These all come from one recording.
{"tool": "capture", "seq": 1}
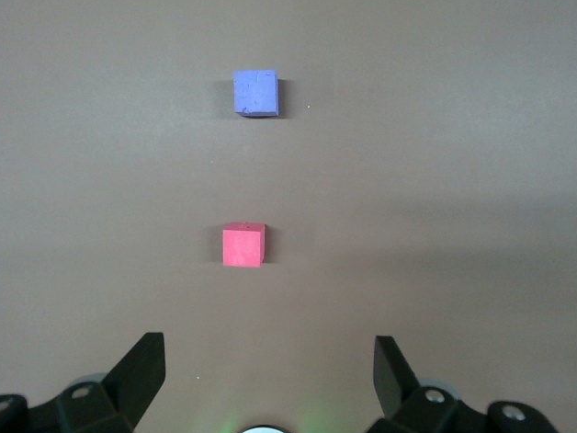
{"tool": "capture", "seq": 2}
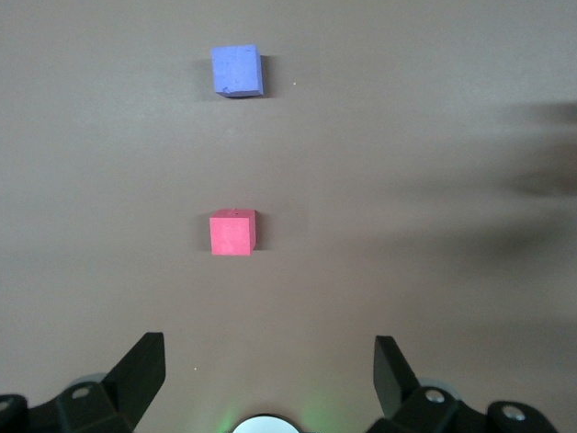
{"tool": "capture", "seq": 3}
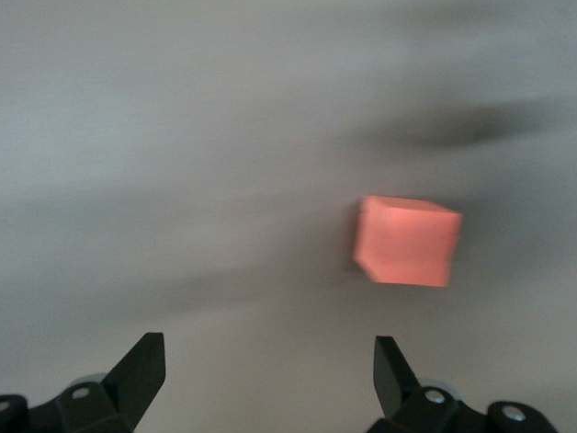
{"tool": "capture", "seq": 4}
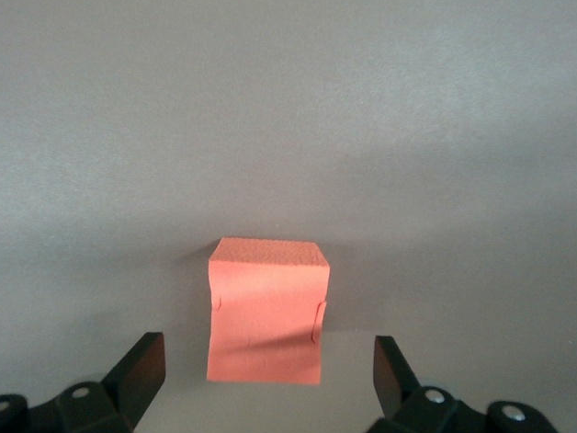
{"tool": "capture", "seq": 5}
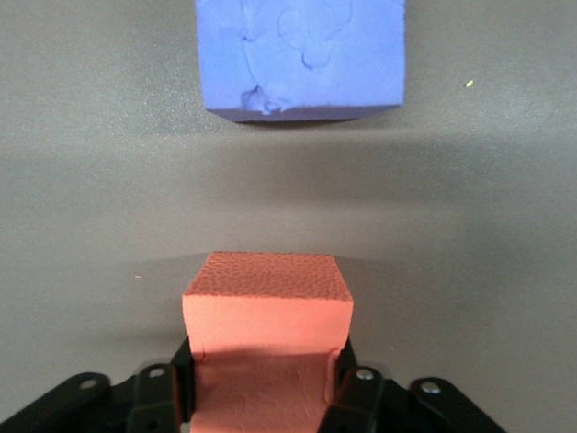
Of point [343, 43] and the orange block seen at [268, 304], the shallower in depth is point [343, 43].
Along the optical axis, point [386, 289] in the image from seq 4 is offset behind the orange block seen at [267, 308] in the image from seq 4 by 61 mm.
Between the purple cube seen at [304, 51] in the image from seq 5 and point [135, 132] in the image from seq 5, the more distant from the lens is point [135, 132] in the image from seq 5.
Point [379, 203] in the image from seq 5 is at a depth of 173 mm.
